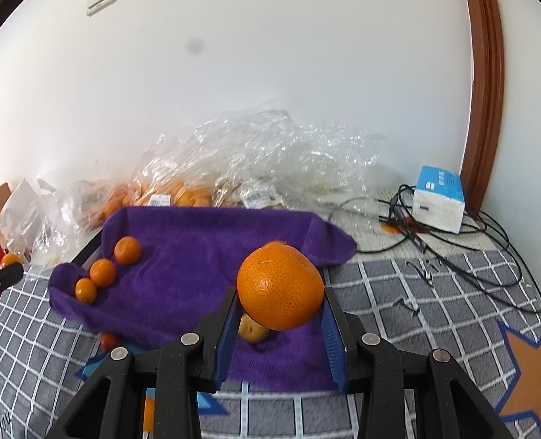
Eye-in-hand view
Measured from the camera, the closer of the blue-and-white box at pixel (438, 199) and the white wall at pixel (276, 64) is the blue-and-white box.
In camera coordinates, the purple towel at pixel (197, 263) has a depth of 286 millimetres.
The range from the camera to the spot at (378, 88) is 362 millimetres.
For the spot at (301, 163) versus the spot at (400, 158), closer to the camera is the spot at (301, 163).
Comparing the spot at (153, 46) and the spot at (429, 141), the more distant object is the spot at (429, 141).
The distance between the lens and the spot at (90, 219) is 337 millimetres.
